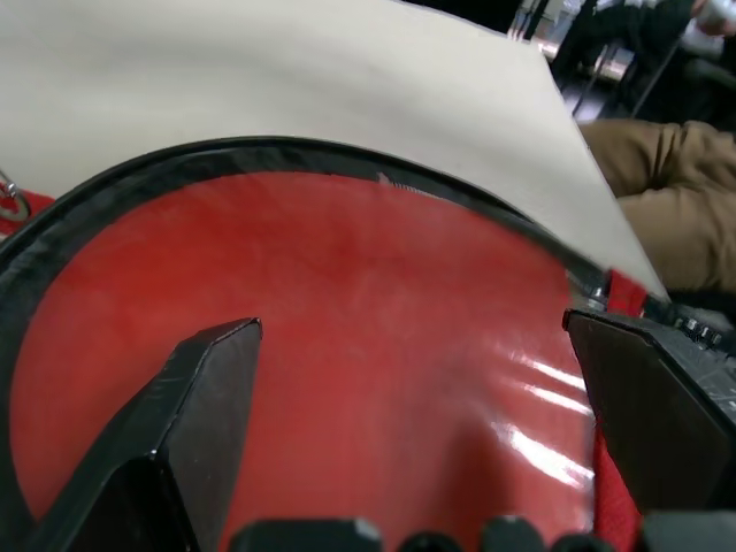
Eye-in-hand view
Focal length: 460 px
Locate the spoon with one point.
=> I'd need a view that shows the spoon, and this one doesn't.
0.1 metres — is the point at (x=698, y=434) closer than that to the camera?
=> Yes.
Who's farther from the camera here, the point at (x=514, y=238) or the point at (x=498, y=335)?
=> The point at (x=514, y=238).
